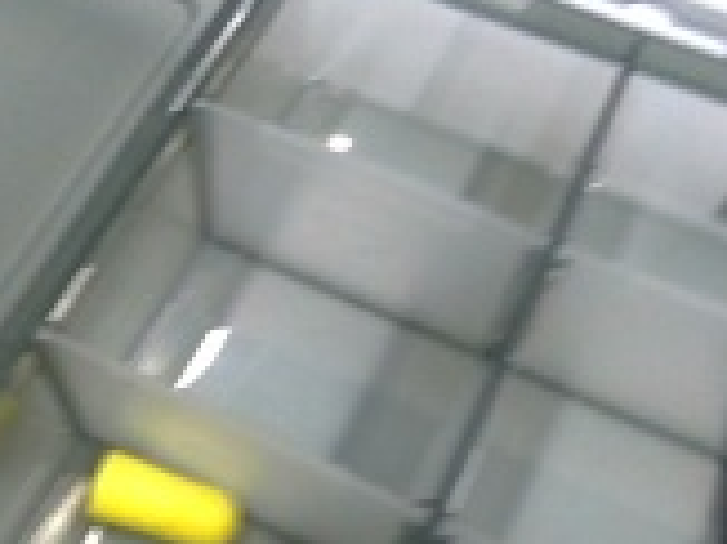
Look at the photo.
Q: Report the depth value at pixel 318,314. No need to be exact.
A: ~19 centimetres
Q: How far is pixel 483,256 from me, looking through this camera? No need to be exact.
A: ~17 centimetres
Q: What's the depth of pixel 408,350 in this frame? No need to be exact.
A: ~19 centimetres
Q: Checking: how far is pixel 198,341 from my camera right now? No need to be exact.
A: ~19 centimetres
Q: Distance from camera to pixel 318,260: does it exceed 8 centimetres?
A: yes
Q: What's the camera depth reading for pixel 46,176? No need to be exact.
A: ~20 centimetres
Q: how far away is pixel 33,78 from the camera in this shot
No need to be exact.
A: ~21 centimetres
